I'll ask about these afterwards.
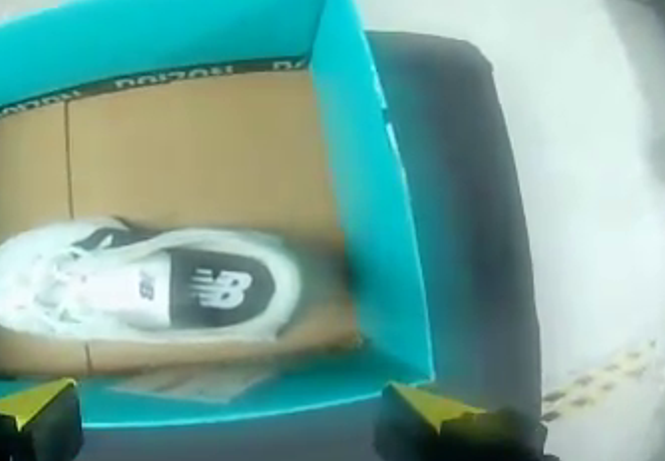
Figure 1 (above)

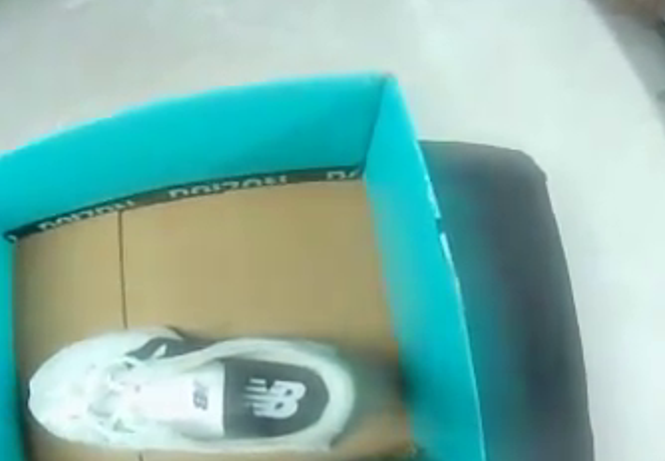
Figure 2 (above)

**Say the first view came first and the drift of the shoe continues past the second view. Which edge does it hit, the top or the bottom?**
The bottom.

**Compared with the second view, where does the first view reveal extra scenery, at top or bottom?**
Bottom.

